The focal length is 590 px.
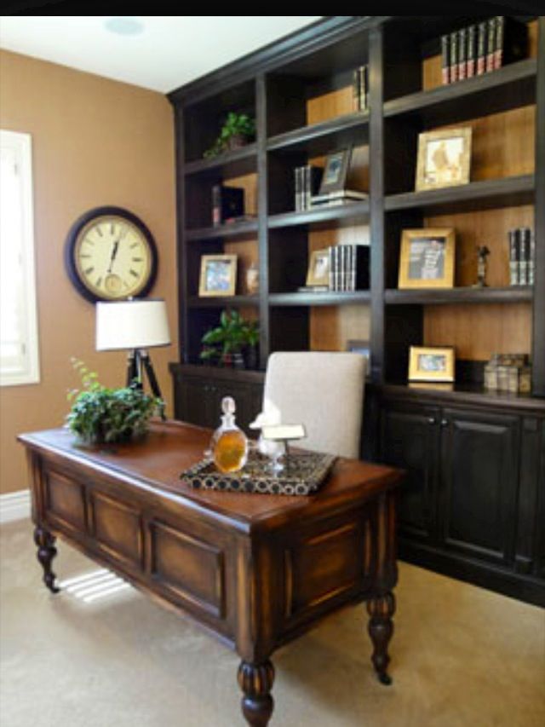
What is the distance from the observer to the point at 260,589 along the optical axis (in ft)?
5.00

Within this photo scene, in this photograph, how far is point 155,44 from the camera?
11.4 feet

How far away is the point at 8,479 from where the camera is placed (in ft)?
12.0

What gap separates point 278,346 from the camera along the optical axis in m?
3.80

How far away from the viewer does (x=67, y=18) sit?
312 centimetres

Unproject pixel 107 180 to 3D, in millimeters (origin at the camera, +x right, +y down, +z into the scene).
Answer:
(-1126, -1251, 4027)

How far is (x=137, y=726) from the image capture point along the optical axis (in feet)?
5.91

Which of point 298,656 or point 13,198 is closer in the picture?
point 298,656

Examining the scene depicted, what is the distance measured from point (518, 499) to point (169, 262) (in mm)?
2948

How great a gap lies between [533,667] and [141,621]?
4.92 feet

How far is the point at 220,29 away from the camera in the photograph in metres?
3.30

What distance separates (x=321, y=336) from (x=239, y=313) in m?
0.79

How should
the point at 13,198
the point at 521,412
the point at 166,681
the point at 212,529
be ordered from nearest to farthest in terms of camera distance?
the point at 212,529 → the point at 166,681 → the point at 521,412 → the point at 13,198

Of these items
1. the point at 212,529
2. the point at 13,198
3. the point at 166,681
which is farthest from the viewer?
the point at 13,198

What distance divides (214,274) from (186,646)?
2.67 m

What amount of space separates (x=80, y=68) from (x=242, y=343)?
2062 millimetres

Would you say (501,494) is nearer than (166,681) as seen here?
No

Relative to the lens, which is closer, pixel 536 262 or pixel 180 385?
pixel 536 262

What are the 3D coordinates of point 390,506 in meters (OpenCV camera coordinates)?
(0.38, 0.46, 1.90)

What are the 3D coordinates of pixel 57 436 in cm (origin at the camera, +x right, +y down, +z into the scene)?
(-92, 31, 251)

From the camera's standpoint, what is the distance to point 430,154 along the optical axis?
2971 millimetres

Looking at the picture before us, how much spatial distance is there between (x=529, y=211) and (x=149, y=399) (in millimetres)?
2016

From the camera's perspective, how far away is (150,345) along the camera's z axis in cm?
275
